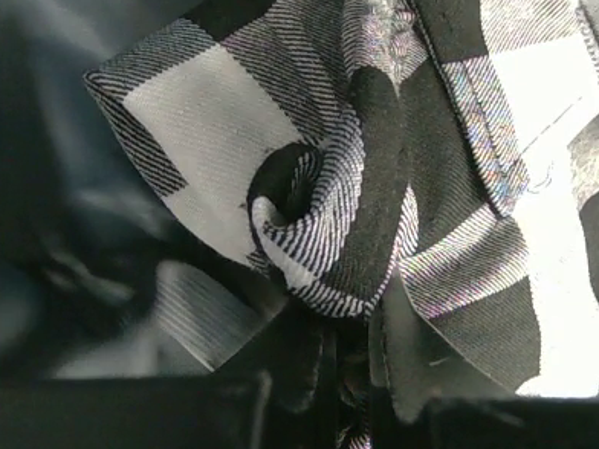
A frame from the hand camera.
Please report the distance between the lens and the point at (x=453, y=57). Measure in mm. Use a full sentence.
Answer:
The point at (x=453, y=57) has a depth from the camera of 129 mm.
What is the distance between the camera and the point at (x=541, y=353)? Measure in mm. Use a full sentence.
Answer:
Seen from the camera, the point at (x=541, y=353) lies at a depth of 152 mm.
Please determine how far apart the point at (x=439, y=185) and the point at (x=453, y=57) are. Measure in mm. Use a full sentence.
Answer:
Measured point to point, the point at (x=439, y=185) and the point at (x=453, y=57) are 29 mm apart.
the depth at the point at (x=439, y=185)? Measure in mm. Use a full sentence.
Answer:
The image puts the point at (x=439, y=185) at a depth of 130 mm.
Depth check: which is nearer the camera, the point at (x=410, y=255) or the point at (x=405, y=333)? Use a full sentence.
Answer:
Depth-wise, of the point at (x=410, y=255) and the point at (x=405, y=333), the nearer is the point at (x=405, y=333).
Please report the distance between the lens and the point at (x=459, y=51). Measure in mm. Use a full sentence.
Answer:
Relative to the camera, the point at (x=459, y=51) sits at a depth of 129 mm.
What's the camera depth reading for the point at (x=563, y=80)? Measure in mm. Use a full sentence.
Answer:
As far as I can tell, the point at (x=563, y=80) is 140 mm from the camera.
